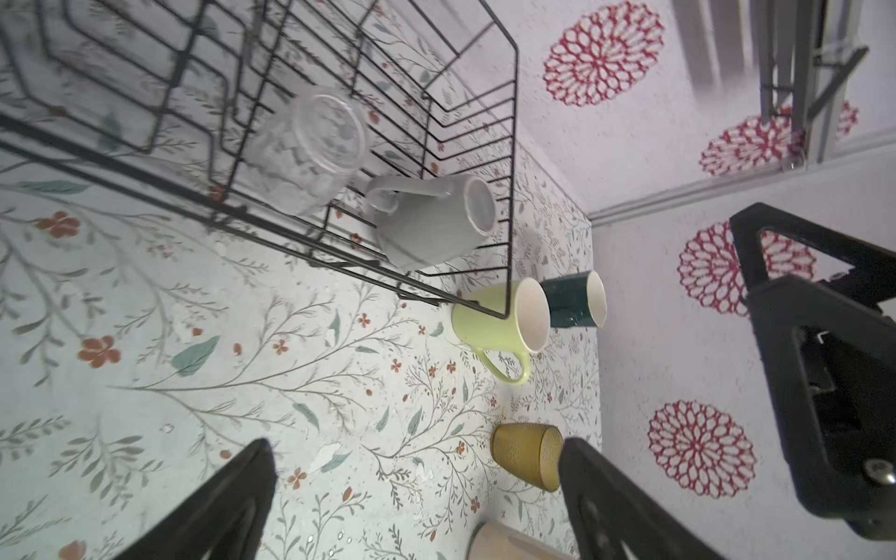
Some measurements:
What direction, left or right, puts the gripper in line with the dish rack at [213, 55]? left
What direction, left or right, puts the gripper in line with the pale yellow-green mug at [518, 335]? right
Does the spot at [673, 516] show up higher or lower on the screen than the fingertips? lower
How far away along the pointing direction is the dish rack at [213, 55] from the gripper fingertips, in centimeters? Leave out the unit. 25.5
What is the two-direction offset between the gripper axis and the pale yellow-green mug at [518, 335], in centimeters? right by 11.0 / down by 12.1
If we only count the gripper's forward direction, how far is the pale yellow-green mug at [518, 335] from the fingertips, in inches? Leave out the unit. 8.6
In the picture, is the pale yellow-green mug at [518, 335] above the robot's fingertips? yes
